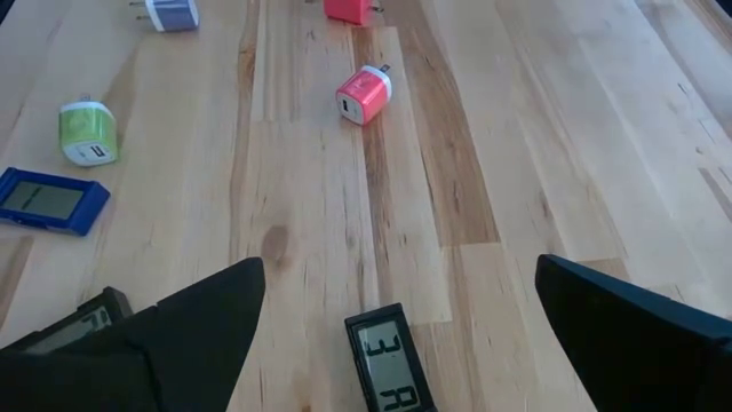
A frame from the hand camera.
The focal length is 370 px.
Would a person facing the camera need to reach to their right to get the blue display?
yes
Looking at a transparency of this image from its reverse side, is the blue display to the right or left?
right
